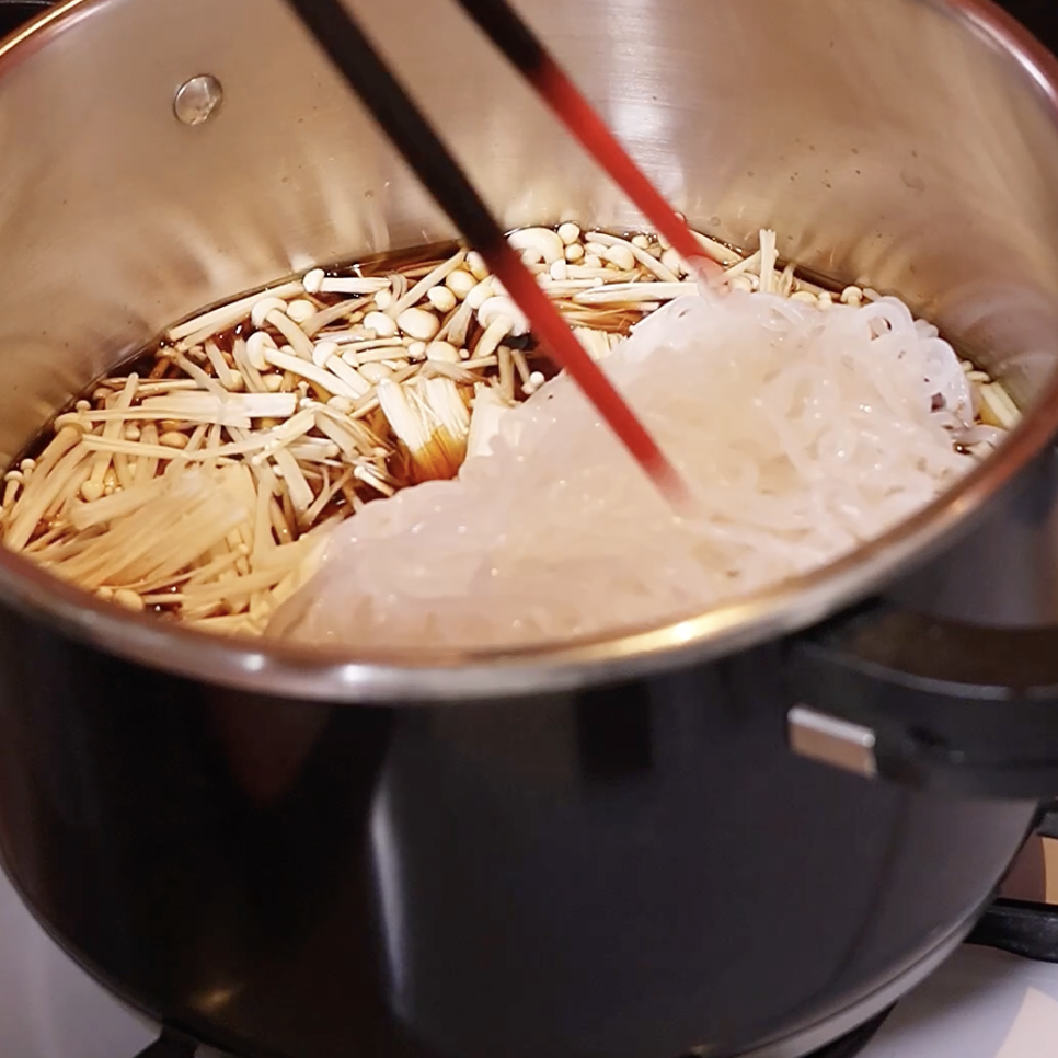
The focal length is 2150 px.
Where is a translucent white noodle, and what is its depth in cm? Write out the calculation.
Pixel: (593, 516)
Edges: (275, 631), (959, 368)
Apparent size = √((959 − 275)² + (631 − 368)²) = 733 px
Physical size ≈ 14.0 cm
Depth = focal length × physical size ÷ apparent size = 2150 × 14.0 ÷ 733 = 41.1 cm
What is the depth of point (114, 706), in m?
0.33
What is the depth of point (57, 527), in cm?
46.3
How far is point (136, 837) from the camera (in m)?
0.35
